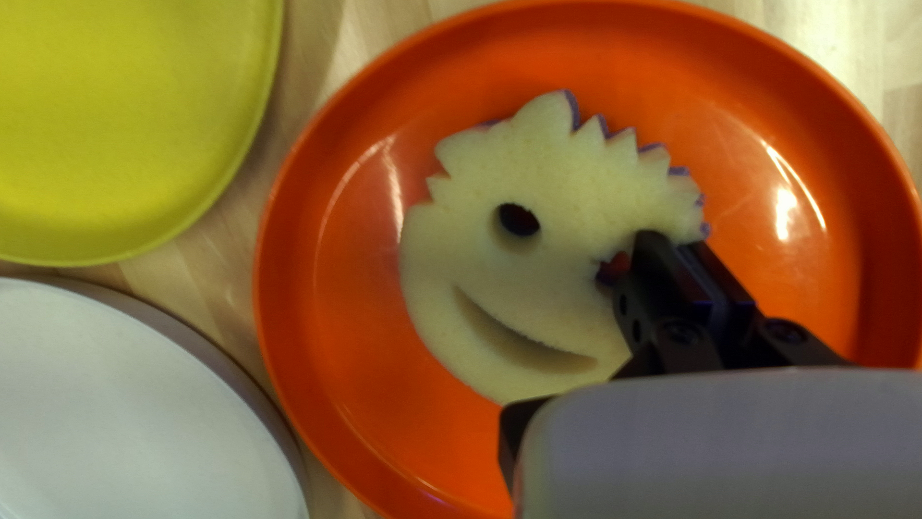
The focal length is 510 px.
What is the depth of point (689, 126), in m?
0.179
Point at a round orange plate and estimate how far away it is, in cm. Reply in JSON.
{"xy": [686, 76], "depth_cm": 17.3}
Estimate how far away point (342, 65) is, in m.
0.191
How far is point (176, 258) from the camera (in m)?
0.238
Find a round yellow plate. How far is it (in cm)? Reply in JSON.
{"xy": [136, 78], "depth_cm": 20.1}
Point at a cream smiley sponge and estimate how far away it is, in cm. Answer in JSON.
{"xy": [549, 190], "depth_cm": 15.3}
